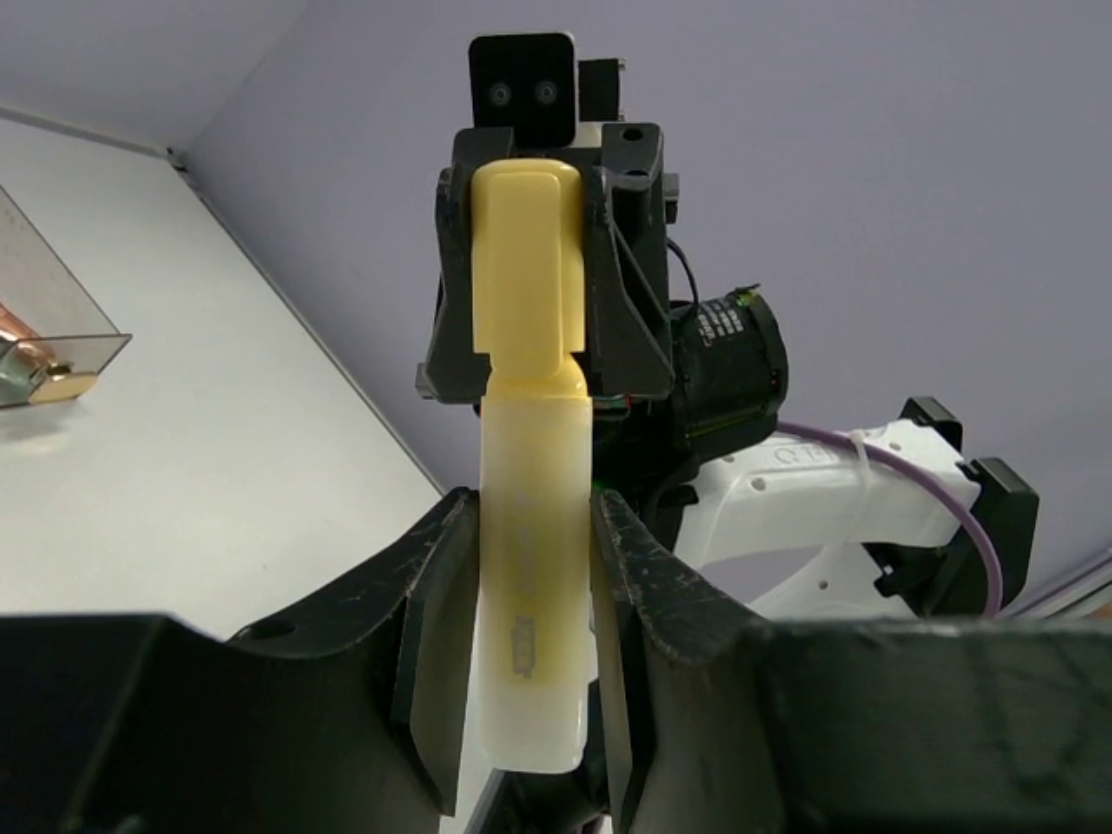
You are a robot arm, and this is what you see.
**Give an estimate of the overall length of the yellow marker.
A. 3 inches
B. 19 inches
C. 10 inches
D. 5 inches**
D

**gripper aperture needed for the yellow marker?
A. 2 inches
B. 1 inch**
B

